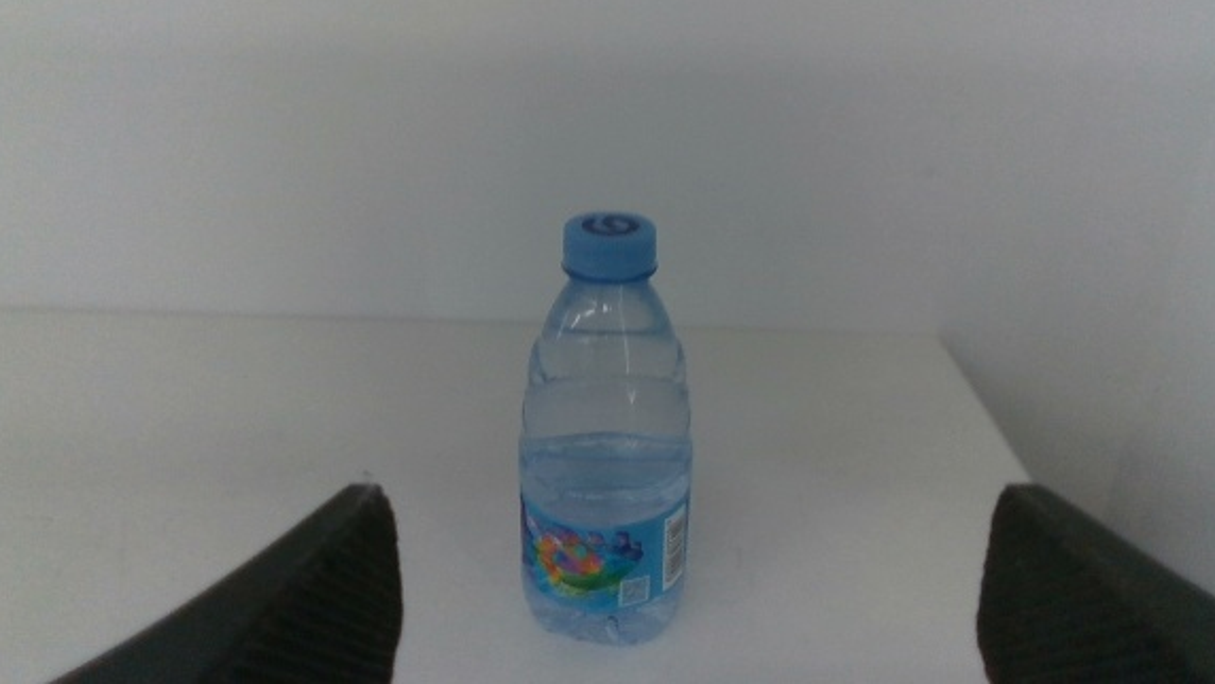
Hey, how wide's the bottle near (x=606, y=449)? Maybe 6.1 cm.
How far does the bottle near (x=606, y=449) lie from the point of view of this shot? Close to 34.0 cm.
